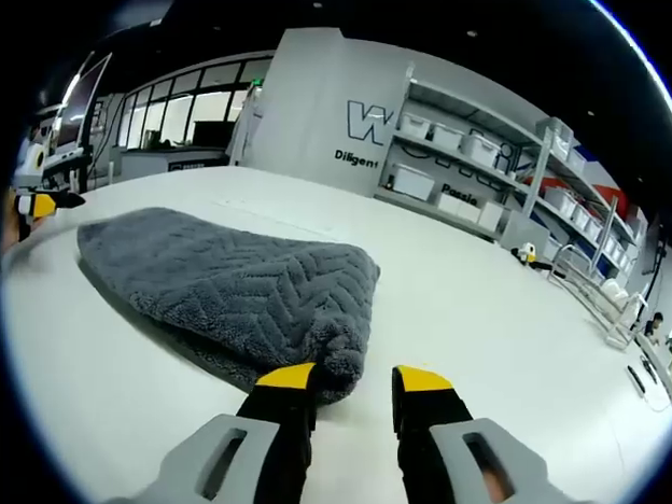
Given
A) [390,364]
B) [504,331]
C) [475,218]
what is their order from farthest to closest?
[475,218] → [504,331] → [390,364]

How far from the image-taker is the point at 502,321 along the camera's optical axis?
0.836ft

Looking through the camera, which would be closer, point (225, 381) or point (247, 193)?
point (225, 381)

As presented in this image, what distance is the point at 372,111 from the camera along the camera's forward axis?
2225 millimetres

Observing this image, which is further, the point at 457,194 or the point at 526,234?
the point at 457,194

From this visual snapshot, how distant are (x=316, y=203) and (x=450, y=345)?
492 millimetres

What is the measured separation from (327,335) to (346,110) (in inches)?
107.72

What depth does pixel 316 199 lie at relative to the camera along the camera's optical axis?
63.8cm

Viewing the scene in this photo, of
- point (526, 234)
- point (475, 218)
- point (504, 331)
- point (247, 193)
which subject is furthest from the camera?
point (475, 218)

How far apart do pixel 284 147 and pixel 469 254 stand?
2.50 m

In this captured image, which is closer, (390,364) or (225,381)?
(225,381)

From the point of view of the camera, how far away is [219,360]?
0.12 metres

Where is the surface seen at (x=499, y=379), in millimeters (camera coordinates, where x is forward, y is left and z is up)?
(151, -155, -121)

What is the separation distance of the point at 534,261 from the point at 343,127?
2.35 m

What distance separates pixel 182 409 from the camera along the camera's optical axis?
8.3 centimetres

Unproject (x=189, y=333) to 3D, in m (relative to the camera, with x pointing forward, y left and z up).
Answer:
(0.129, 0.105, -0.055)

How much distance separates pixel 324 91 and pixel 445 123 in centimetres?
143.4

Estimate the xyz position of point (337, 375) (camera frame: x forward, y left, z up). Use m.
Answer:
(0.101, 0.000, -0.061)

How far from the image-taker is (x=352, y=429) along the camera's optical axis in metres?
0.10

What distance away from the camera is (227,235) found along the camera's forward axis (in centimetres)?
22.7

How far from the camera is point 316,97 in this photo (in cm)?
222.6

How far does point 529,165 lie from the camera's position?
190.8 cm

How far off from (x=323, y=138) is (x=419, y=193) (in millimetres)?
1261
